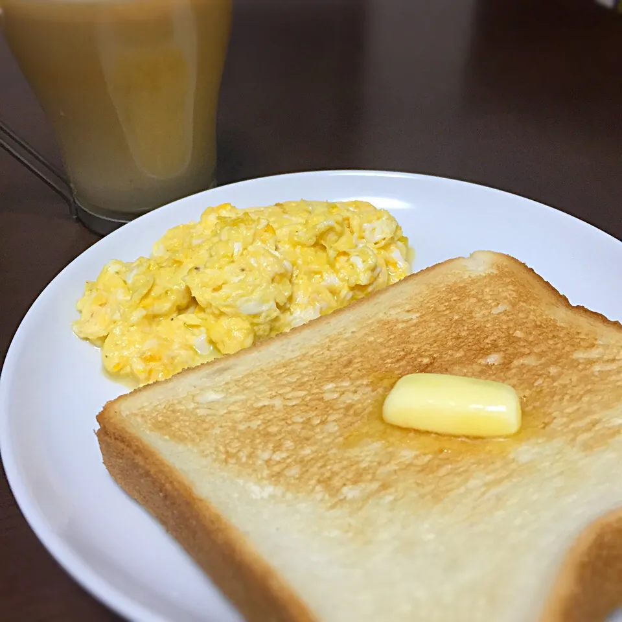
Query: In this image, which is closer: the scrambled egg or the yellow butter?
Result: The yellow butter is the nearer one.
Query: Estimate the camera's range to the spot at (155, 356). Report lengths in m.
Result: 0.290 m from the camera.
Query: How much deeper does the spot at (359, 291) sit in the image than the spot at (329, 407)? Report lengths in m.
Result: By about 0.050 m.
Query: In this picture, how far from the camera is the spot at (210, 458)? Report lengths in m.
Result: Approximately 0.255 m.
